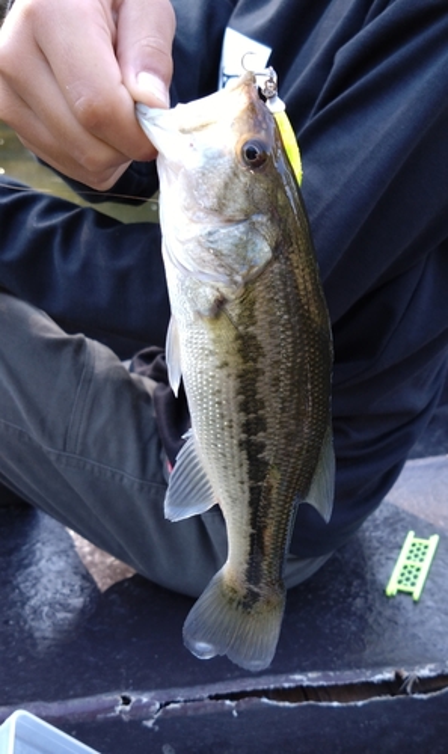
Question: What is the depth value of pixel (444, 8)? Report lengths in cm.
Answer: Depth: 51.7 cm.

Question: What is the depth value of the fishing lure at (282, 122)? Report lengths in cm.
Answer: Depth: 49.1 cm.

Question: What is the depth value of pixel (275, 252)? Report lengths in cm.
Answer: Depth: 48.2 cm.

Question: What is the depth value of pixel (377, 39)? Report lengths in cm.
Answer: Depth: 53.4 cm.

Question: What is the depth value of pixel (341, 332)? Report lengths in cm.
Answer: Depth: 59.5 cm.

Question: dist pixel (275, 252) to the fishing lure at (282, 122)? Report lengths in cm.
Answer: It's about 5.9 cm.

